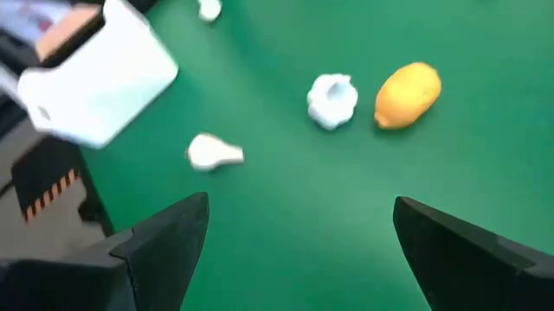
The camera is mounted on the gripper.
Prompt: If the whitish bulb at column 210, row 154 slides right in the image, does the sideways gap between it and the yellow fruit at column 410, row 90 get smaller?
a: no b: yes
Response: b

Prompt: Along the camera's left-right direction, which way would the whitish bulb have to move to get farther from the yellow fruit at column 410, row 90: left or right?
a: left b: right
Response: a

